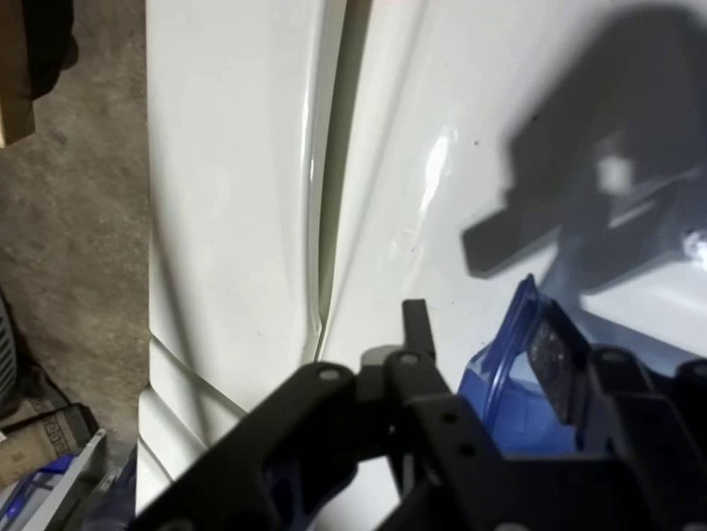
closer: the surface at (88, 251) or the surface at (97, 482) ... The surface at (88, 251)
depth reading for the surface at (406, 384) ... 0.11 m
the surface at (244, 58) depth estimate ... 0.20 m
measured distance the surface at (97, 482) to the surface at (244, 58) ... 2.29 m
farther from camera (the surface at (16, 198) vs the surface at (437, 415)) ... The surface at (16, 198)
true distance the surface at (437, 415) to the surface at (16, 198) ... 1.56 m
